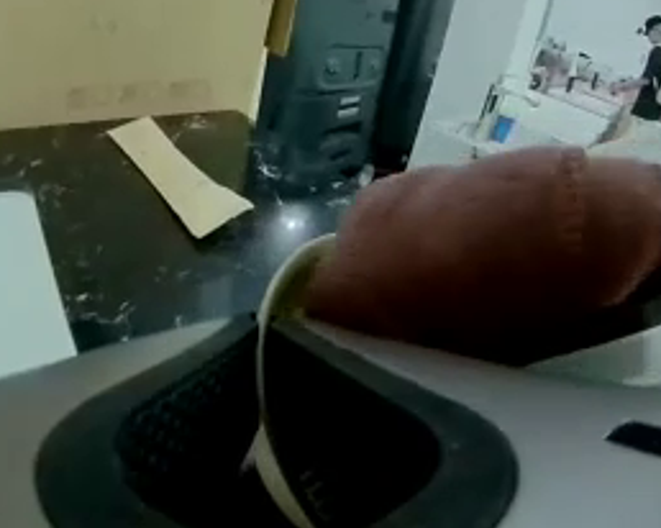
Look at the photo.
Which is the more faraway one, the spot at (21, 78) or the spot at (129, 298)? Answer in a sentence. -> The spot at (21, 78) is further.
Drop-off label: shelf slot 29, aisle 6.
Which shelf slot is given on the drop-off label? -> Slot 29
Depth of the spot at (605, 14) minus depth of the spot at (242, 106)? Answer in a sentence. -> It's 342.2 cm deeper.
For this image, determine the depth of the point at (511, 231). Tell me briefly. -> 8.2 cm from the camera.
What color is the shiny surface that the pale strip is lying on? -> Black with white flecks
How much distance lies between the point at (511, 231) and the spot at (21, 78), point to point? Tell me briefly. -> Close to 46.3 cm.
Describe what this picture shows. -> A close view past a grey and black gripper shows a rounded reddish-brown object and a pale strip on a dark, shiny, marbled surface, with a bright room and a person in the background.
